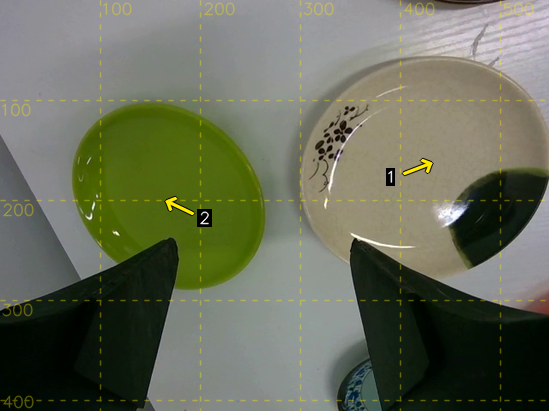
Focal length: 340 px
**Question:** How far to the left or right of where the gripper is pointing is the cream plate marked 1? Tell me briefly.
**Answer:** 108 mm to the right or so.

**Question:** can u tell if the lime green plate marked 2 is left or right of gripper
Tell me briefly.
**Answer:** Left, as far as I can tell.

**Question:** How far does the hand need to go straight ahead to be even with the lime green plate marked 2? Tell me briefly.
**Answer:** Roughly 89 mm.

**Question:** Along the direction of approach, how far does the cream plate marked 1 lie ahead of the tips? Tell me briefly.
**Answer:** 81 mm.

